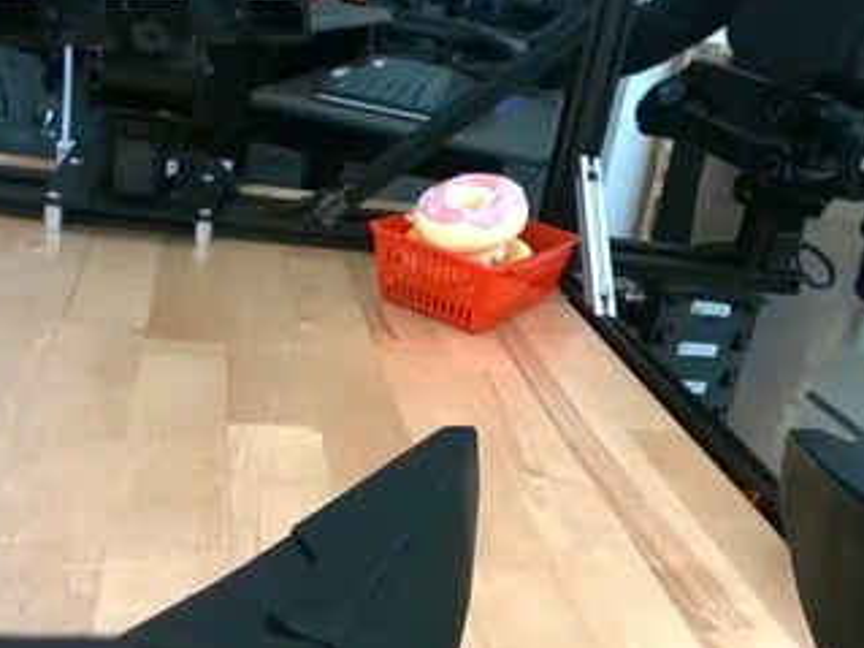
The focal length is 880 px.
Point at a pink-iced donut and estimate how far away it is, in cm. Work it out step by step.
Position in the image: (469, 215)
Edge pixels: (413, 214), (526, 214)
Apparent size = 526 - 413 = 113 px
Physical size ≈ 8.2 cm
Distance = focal length * physical size / apparent size = 880 * 8.2 / 113 = 63.9 cm
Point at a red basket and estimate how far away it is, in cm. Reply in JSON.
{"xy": [459, 291], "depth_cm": 63.4}
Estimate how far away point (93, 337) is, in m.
0.51
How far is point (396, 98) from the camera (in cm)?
103.3
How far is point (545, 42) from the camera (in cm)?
74.7
